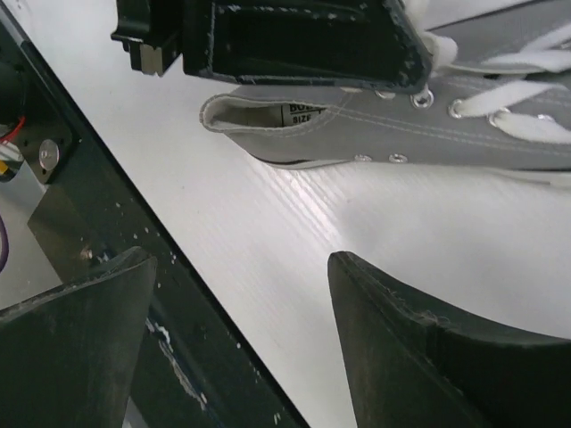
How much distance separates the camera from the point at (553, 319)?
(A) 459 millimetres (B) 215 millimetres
(B)
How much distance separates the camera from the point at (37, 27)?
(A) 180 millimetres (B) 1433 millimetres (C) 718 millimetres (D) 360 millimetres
(D)
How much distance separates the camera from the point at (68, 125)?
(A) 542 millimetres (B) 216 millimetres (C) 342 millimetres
(C)
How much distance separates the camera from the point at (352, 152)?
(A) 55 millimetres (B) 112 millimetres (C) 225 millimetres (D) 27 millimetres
(C)
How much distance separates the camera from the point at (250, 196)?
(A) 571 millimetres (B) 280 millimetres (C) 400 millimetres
(B)
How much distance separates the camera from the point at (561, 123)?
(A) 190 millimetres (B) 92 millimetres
(A)
